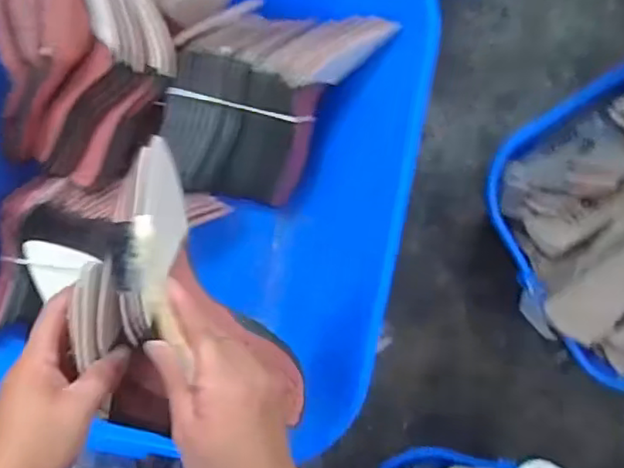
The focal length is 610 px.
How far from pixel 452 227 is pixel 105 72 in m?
0.87

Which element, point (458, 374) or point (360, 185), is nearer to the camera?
point (360, 185)

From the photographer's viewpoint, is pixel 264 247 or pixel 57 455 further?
pixel 264 247

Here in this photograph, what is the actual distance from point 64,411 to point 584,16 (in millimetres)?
1407

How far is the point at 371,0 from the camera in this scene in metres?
0.71

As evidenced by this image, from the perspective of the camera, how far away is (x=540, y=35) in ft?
4.37

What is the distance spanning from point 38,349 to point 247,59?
45.3 cm

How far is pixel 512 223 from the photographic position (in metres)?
1.23

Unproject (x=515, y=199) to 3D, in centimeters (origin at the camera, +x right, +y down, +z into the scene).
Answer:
(35.5, -6.5, 121.6)

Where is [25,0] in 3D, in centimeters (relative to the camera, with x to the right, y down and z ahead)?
(-30.1, -24.5, 58.6)

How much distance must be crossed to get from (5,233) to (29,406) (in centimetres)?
39.2

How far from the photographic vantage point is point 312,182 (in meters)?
0.78

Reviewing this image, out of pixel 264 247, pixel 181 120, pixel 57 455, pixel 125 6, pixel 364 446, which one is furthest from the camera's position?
pixel 364 446

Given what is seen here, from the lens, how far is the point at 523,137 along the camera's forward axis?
1214 mm

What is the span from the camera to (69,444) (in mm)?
363

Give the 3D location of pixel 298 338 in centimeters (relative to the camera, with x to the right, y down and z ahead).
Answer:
(-2.3, 12.6, 76.2)

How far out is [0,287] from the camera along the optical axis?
685 millimetres

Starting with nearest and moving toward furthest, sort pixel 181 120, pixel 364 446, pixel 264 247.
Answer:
1. pixel 181 120
2. pixel 264 247
3. pixel 364 446

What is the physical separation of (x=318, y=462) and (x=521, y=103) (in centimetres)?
85.1

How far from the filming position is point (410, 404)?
4.444 ft

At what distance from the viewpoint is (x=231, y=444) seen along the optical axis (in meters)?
0.34

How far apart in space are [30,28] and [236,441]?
1.568 ft
